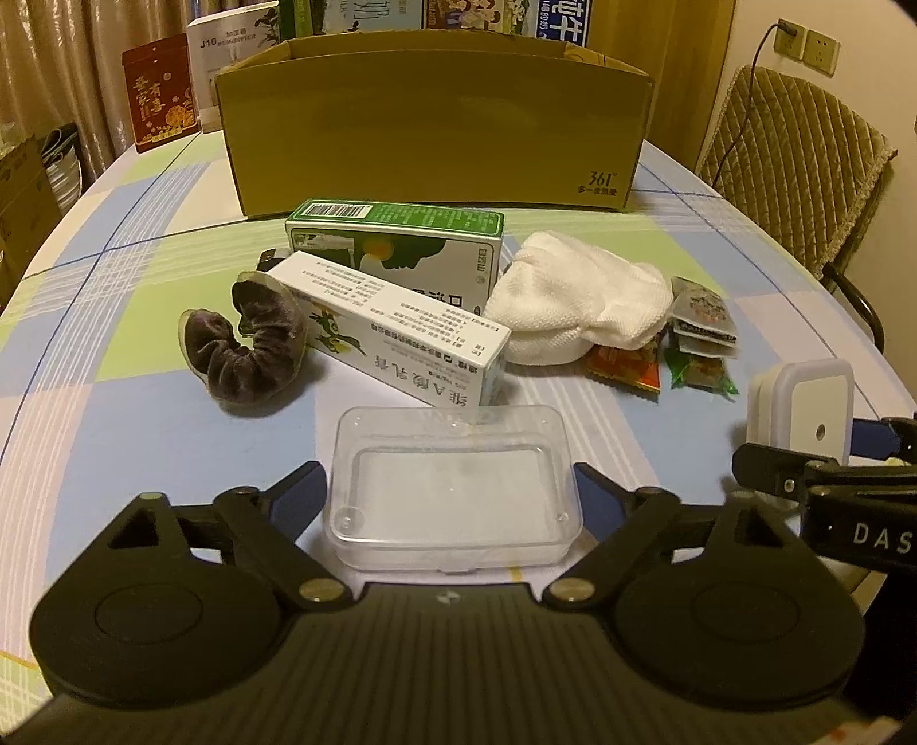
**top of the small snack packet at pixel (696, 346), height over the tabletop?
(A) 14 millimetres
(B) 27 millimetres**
B

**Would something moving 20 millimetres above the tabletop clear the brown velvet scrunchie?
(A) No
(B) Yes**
A

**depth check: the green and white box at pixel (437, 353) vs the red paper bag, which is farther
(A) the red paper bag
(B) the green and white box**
A

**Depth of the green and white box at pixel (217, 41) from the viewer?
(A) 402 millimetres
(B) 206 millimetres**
A

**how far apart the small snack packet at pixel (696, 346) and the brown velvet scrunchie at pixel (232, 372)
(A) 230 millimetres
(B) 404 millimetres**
A

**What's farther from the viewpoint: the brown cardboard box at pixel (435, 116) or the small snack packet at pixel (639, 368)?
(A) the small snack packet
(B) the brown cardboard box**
B

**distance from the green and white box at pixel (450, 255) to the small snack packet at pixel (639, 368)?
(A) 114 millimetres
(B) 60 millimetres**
A

